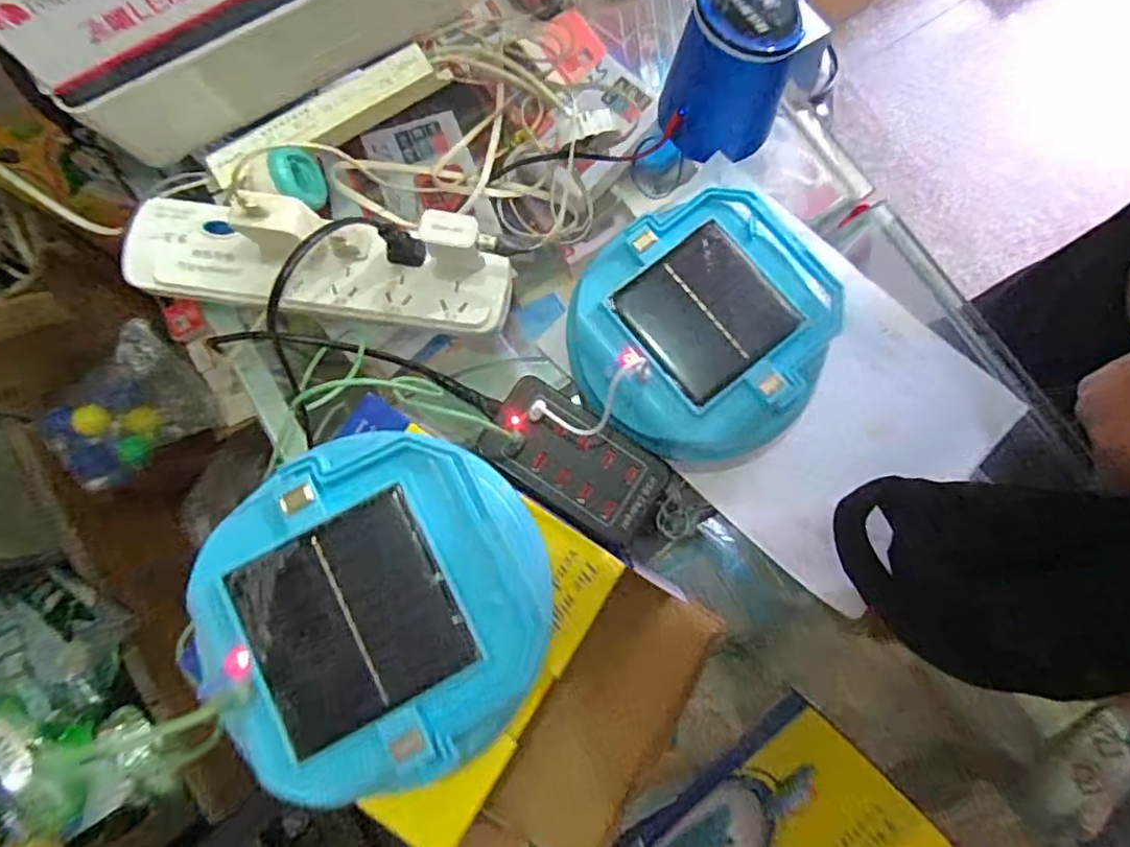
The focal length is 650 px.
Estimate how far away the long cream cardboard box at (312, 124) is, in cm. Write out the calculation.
Edges: (216, 182), (431, 62)
Actual size ≈ 19.4 cm
Size in pixels = √((431 − 216)² + (182 − 62)²) = 246 px
Distance = focal length × actual size / size in pixels = 650 × 19.4 / 246 = 51.3 cm
